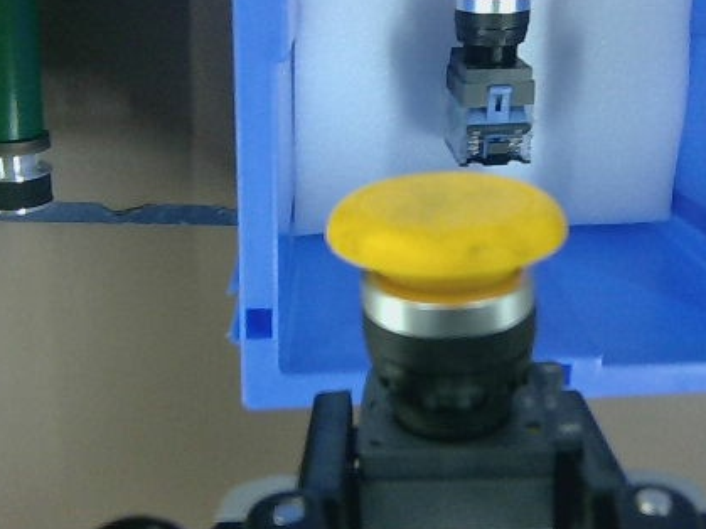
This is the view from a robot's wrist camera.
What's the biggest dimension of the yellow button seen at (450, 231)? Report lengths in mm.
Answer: 44 mm
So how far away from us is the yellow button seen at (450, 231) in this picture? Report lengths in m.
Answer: 0.135 m
